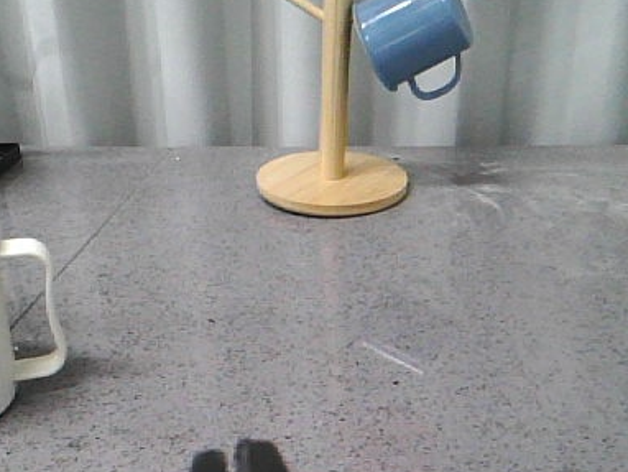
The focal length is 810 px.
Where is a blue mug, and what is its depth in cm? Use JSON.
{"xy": [415, 27], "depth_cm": 58.4}
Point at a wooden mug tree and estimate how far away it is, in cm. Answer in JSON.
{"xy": [326, 183], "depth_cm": 66.9}
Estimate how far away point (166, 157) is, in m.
0.81
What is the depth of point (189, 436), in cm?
39.3
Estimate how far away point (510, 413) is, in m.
0.40
